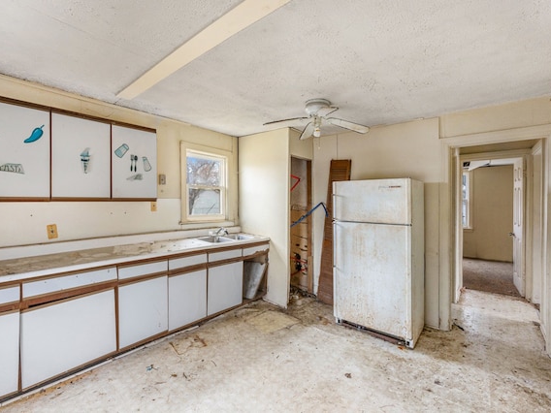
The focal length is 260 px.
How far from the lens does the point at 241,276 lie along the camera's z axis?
11.4 feet

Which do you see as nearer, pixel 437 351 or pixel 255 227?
pixel 437 351

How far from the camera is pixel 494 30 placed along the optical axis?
1591 mm

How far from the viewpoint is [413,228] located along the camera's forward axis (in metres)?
2.81

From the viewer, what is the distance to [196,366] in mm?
2328

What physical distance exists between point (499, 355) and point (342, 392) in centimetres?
172

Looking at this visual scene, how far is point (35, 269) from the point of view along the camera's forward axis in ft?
6.44

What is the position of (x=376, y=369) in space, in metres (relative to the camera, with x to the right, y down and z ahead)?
(0.89, 1.44, 2.35)

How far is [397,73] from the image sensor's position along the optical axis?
2.12 m

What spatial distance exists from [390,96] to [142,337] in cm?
336

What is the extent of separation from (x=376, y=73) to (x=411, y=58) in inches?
10.7

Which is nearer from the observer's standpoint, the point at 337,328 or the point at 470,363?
the point at 470,363

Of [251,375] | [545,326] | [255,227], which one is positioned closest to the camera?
[251,375]

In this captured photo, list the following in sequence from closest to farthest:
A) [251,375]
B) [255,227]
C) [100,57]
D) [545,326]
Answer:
1. [100,57]
2. [251,375]
3. [545,326]
4. [255,227]

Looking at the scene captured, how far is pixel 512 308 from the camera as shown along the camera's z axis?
12.0ft

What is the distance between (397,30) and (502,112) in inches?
80.6

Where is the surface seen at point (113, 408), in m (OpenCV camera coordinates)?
(-1.15, 1.44, 1.85)

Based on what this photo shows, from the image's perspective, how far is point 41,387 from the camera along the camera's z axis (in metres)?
1.99

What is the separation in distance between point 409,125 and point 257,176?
2.13 meters

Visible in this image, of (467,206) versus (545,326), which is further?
(467,206)

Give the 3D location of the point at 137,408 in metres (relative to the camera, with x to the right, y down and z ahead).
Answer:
(-0.99, 1.44, 1.85)

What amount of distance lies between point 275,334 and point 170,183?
88.6 inches

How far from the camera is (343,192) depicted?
309cm
